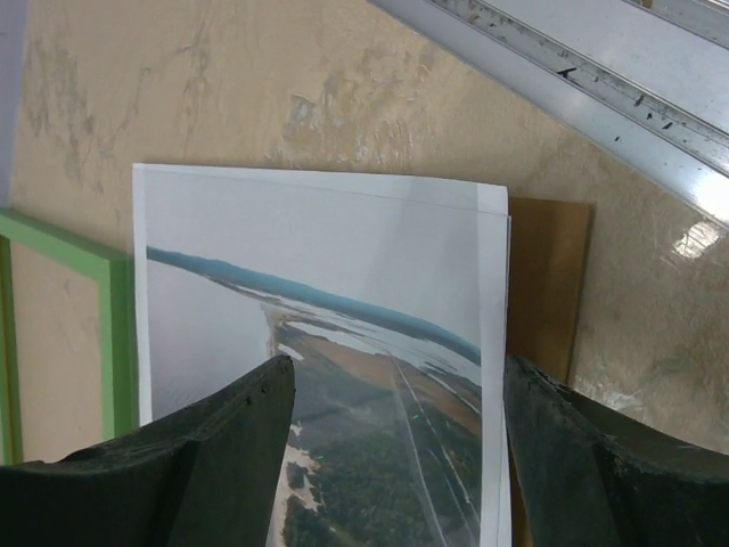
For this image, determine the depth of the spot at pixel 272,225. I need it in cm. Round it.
Roughly 25 cm
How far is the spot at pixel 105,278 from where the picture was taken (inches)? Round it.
Roughly 14 in
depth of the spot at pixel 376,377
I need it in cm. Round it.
Roughly 22 cm
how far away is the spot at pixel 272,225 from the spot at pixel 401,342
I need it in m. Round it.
Roughly 0.10 m
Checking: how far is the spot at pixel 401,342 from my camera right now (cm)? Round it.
Roughly 20 cm
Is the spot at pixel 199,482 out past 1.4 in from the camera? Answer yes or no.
Yes
